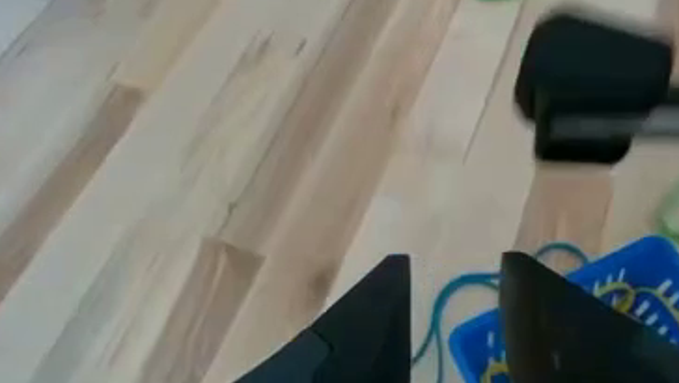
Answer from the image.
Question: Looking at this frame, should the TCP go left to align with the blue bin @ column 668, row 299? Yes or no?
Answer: No.

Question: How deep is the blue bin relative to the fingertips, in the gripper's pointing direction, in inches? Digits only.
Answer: 5.8

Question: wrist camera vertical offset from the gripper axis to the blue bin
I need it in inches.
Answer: down: 3.7

